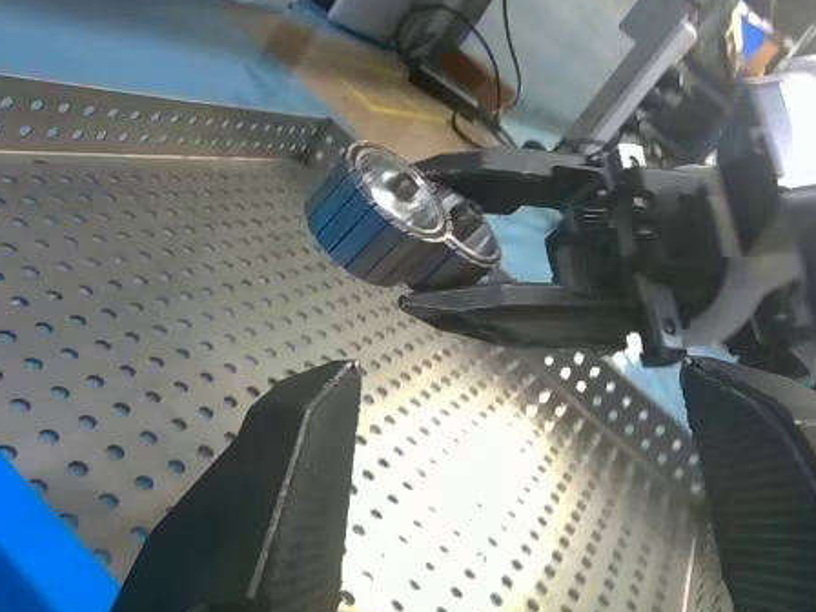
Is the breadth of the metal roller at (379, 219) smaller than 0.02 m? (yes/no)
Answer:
No
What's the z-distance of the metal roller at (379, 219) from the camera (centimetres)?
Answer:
The metal roller at (379, 219) sits about 19.5 cm away.
